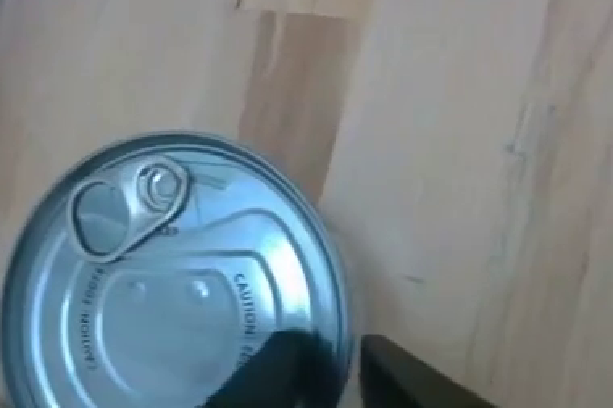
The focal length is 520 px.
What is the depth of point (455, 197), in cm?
10.9
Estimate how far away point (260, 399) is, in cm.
7.5
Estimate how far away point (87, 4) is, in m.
0.13
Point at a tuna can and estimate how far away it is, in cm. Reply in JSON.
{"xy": [175, 257], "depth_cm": 10.0}
